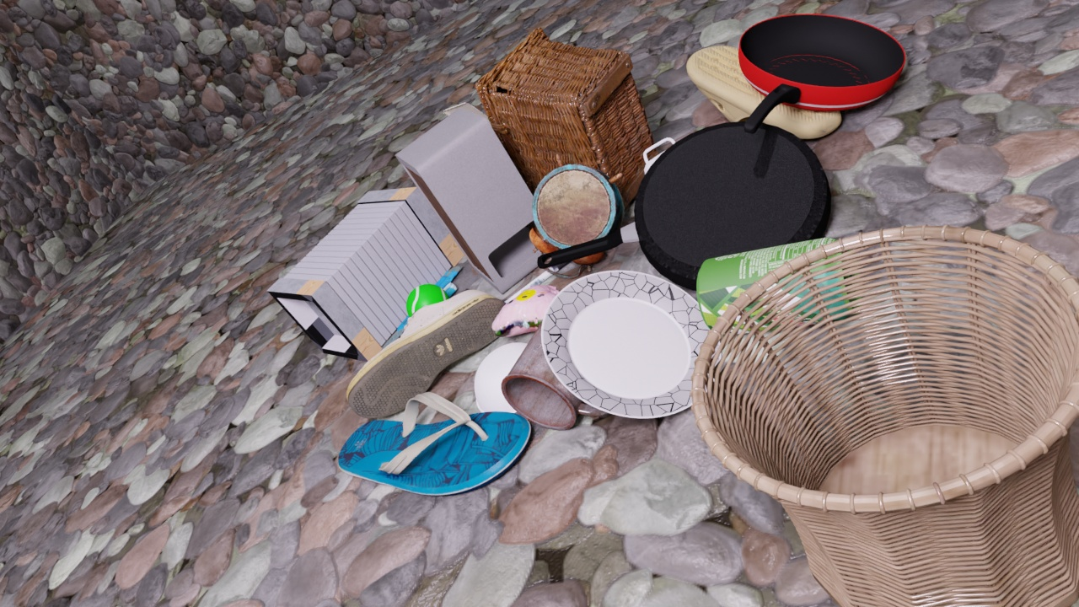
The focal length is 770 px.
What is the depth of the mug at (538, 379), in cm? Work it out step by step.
Opposite edges: (535, 331), (602, 415)
Actual span parallel to the image plane ≈ 11.8 cm
Span in the image = √((602 − 535)² + (415 − 331)²) = 107 px
Depth = focal length × actual span ÷ span in the image = 770 × 11.8 ÷ 107 = 84.9 cm
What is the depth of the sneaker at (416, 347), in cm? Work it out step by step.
Opposite edges: (353, 409), (498, 298)
Actual span parallel to the image plane ≈ 24.7 cm
Span in the image = √((498 − 353)² + (409 − 298)²) = 183 px
Depth = focal length × actual span ÷ span in the image = 770 × 24.7 ÷ 183 = 103.9 cm
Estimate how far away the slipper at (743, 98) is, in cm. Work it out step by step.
Opposite edges: (690, 56), (822, 137)
Actual span parallel to the image plane ≈ 21.8 cm
Span in the image = √((822 − 690)² + (137 − 56)²) = 155 px
Depth = focal length × actual span ÷ span in the image = 770 × 21.8 ÷ 155 = 108.3 cm
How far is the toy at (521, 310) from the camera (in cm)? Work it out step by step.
Opposite edges: (543, 284), (506, 336)
Actual span parallel to the image plane ≈ 8.2 cm
Span in the image = √((543 − 506)² + (336 − 284)²) = 64 px
Depth = focal length × actual span ÷ span in the image = 770 × 8.2 ÷ 64 = 98.7 cm
